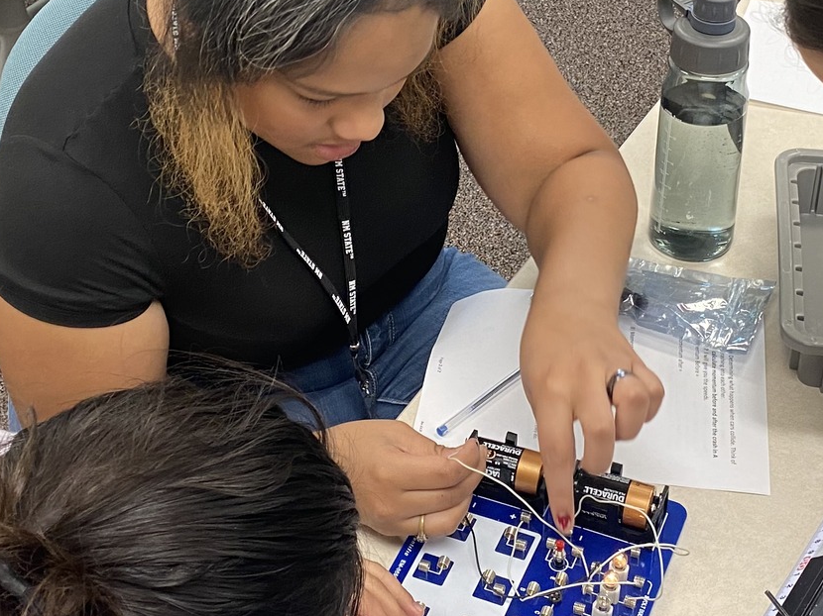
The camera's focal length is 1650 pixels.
distance from the black lanyard at (346,280) to the water bottle at (699,122) is roughly 31 centimetres
